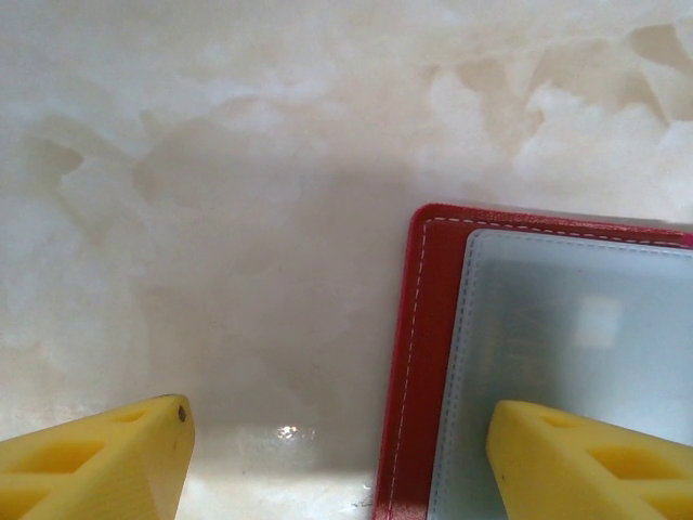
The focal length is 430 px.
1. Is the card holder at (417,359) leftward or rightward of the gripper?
right
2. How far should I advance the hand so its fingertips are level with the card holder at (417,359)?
about 0.9 cm
